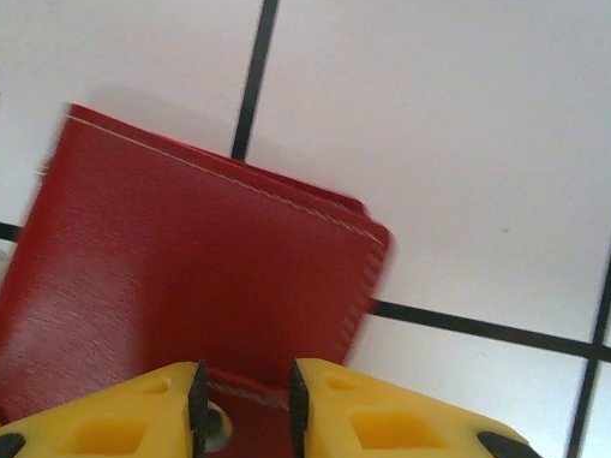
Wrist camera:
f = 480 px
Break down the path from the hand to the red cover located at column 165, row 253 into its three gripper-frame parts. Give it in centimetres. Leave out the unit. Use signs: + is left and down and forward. (1.8, -1.9, 1.9)
